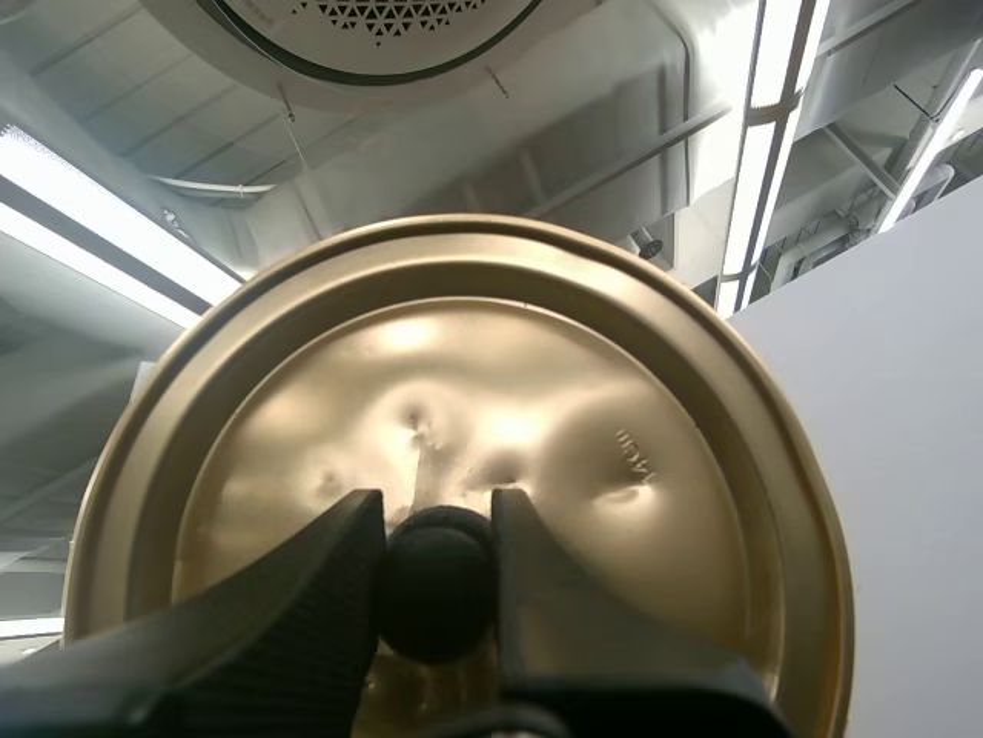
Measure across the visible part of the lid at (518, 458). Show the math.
Physical size ≈ 15.8 cm
Opposite edges: (131, 408), (829, 499)
Size in pixels = √((829 − 131)² + (499 − 408)²) = 704 px
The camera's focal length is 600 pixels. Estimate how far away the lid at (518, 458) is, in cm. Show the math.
Distance from the camera = focal length × physical size ÷ size in pixels = 600 × 15.8 ÷ 704 = 13.5 cm
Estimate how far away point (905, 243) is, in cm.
45.0
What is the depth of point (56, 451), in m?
1.924
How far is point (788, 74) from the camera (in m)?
1.056
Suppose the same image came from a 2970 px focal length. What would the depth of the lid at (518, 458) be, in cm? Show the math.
Distance from the camera = focal length × physical size ÷ size in pixels = 2970 × 15.8 ÷ 704 = 66.7 cm
